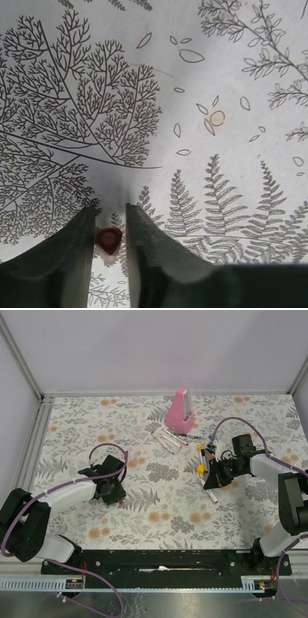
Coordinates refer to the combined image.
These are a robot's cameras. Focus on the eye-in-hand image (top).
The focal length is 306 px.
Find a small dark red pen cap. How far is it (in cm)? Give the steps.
Location: (108, 238)
Opposite edges: (100, 248), (117, 228)
Apparent size = √((117 - 100)² + (248 - 228)²) = 26 px
True size ≈ 1.3 cm
Distance from the camera = focal length · true size / apparent size = 306 · 1.3 / 26 = 15.3 cm
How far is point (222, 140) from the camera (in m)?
0.146
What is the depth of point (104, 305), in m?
0.189
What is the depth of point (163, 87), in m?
0.128
